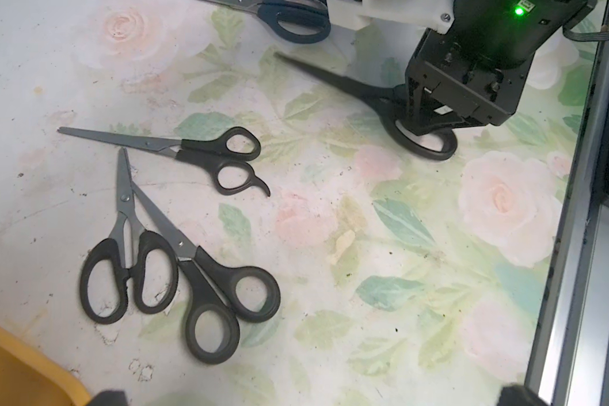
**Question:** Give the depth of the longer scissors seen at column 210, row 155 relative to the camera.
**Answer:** Approximately 28.9 cm

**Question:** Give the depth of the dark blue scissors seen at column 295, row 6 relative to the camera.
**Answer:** Approximately 36.0 cm

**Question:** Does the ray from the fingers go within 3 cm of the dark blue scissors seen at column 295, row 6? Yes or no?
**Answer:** No

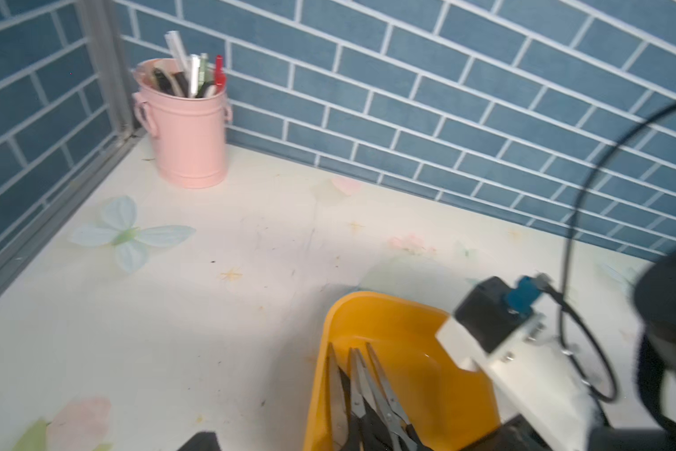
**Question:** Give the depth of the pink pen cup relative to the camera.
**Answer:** Approximately 35.9 cm

